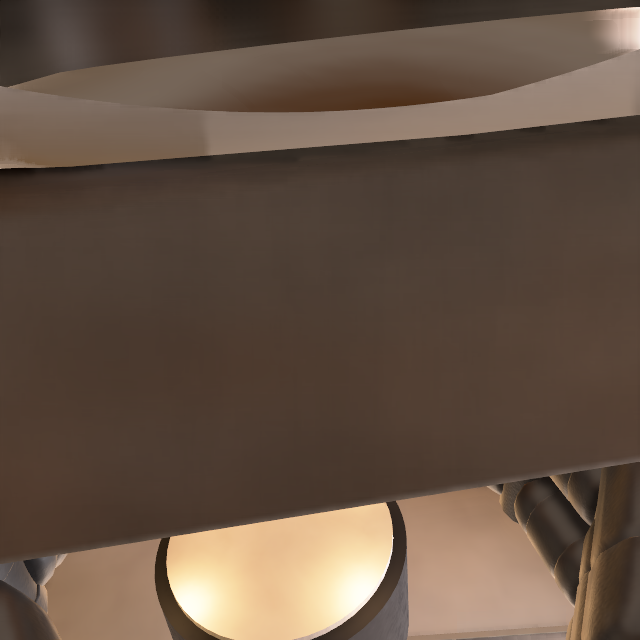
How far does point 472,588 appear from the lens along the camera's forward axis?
116.12 inches

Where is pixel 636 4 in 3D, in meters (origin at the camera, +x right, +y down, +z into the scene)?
(0.080, -0.080, 0.130)

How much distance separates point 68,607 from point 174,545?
1.706 meters

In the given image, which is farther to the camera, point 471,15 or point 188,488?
point 471,15

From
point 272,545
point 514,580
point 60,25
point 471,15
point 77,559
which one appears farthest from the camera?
point 77,559

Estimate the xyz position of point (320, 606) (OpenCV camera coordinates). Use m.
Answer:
(0.002, 0.939, 1.689)

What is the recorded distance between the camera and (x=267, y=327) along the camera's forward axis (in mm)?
28

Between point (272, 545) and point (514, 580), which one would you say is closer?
point (272, 545)

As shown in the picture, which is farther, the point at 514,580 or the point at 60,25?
the point at 514,580

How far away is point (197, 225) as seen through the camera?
0.99 inches

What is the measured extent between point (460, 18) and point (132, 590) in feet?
12.006

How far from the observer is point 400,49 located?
38 mm

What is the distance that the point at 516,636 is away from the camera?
2689 millimetres

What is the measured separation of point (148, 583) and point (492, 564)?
209.7 centimetres

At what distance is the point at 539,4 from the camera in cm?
14.7

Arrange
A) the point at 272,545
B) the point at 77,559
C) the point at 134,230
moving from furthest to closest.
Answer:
the point at 77,559 → the point at 272,545 → the point at 134,230

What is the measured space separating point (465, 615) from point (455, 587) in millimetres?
169

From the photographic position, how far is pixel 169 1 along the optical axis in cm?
15.1

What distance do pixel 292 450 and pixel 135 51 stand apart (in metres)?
0.155

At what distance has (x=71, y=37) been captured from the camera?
137 mm

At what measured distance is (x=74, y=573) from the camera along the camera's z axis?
3297mm

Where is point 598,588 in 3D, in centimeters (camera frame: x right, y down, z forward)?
(2.6, 2.5, 4.8)

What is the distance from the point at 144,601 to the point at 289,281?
11.921 ft
